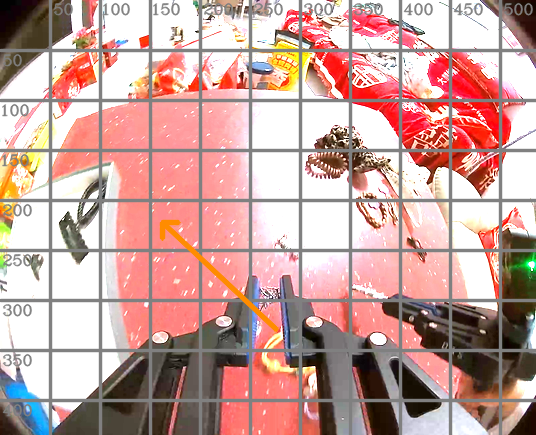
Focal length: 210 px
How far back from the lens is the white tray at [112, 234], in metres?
approx. 0.18 metres

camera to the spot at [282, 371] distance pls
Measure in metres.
approx. 0.17 metres

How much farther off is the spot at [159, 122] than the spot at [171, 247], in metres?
approx. 0.07 metres

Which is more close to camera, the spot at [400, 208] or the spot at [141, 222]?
the spot at [141, 222]

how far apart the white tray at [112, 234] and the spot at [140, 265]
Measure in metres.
approx. 0.05 metres

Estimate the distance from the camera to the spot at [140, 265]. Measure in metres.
approx. 0.19 metres

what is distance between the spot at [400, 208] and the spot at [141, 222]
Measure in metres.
approx. 0.39 metres

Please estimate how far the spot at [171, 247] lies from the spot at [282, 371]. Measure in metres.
approx. 0.17 metres

